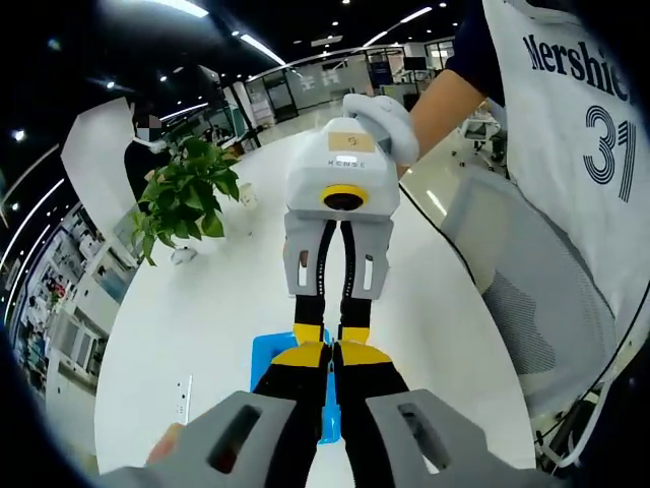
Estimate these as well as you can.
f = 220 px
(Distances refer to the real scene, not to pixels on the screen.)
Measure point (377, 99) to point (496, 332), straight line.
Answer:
about 13.7 in
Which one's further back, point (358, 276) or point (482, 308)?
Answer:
point (482, 308)
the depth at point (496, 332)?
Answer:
about 9.3 in
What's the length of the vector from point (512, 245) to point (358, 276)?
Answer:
about 12.3 in
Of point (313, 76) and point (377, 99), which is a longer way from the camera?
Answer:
point (313, 76)
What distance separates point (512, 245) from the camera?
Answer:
about 10.4 in
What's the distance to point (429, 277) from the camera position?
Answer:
about 13.9 in
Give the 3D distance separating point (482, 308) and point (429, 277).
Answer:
about 4.6 in
